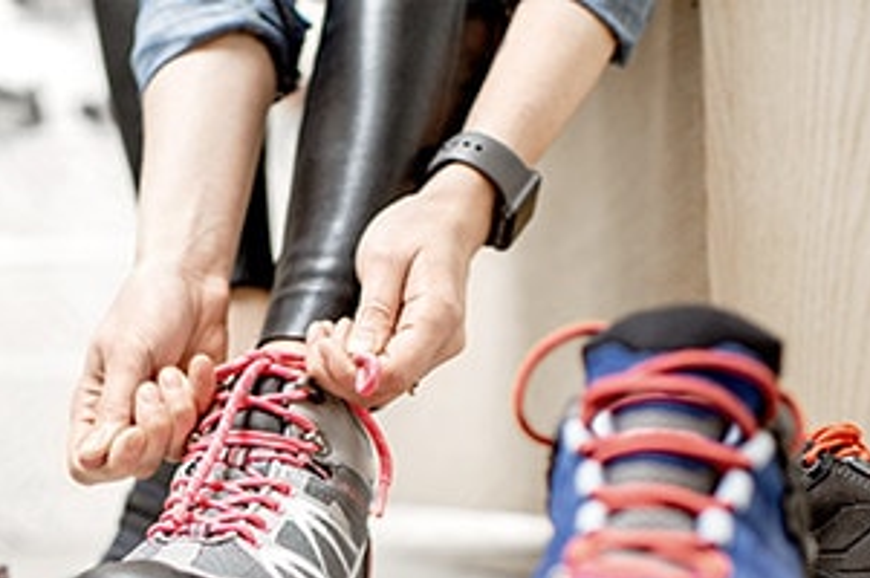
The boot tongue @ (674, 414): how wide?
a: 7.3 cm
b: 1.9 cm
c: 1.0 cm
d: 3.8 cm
a
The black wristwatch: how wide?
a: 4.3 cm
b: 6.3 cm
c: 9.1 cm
a
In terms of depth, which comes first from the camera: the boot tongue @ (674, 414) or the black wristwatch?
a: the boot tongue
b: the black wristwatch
a
